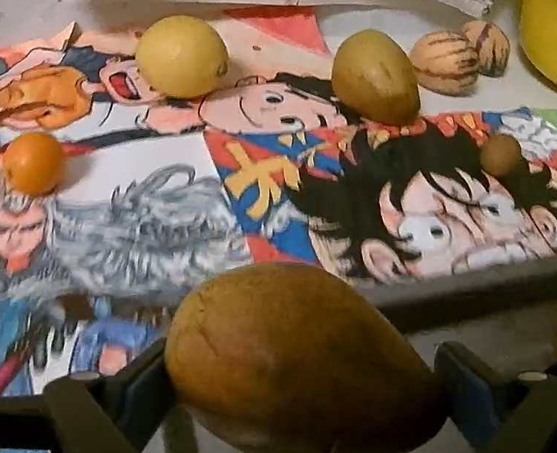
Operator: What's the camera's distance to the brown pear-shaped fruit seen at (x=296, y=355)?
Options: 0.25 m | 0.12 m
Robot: 0.12 m
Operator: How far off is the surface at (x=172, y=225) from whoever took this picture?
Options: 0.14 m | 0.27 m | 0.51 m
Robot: 0.27 m
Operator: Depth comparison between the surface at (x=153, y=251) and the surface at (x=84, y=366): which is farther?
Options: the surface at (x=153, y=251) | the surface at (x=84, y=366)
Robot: the surface at (x=153, y=251)
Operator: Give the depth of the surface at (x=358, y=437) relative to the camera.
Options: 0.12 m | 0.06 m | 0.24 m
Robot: 0.12 m
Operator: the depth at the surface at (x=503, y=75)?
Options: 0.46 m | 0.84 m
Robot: 0.46 m
